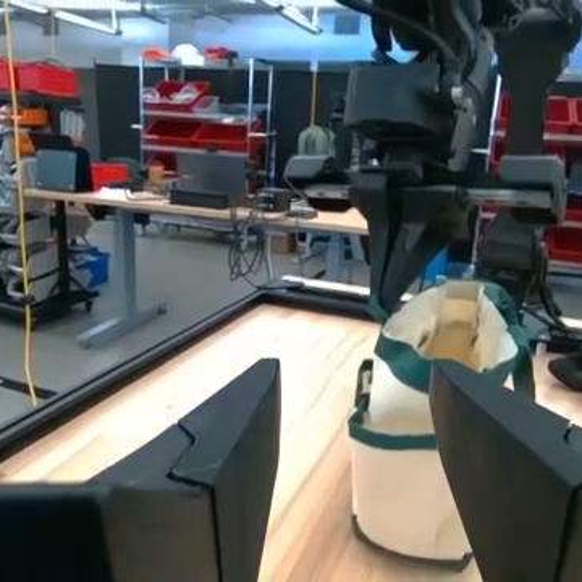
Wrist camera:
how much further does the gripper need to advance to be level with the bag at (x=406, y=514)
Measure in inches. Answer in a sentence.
The approach-axis offset between the TCP and the bag at (x=406, y=514) is 5.6 in.
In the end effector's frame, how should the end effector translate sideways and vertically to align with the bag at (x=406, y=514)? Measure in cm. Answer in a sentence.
To line the gripper up with the bag at (x=406, y=514) in its own frame, it should move 4.4 cm right and 16.6 cm down.
